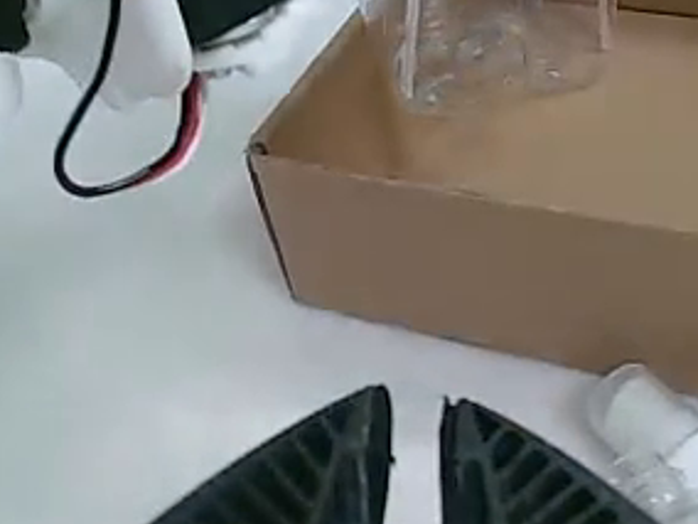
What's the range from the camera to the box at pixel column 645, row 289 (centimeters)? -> Around 22.2 centimeters
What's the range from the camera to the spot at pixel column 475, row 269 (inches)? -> Around 9.5 inches
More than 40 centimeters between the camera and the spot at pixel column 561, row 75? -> No
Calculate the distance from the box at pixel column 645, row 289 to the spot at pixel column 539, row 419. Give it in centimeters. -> Around 4.1 centimeters
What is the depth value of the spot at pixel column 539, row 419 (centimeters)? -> Around 24.3 centimeters
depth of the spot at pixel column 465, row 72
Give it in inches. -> Around 12.4 inches
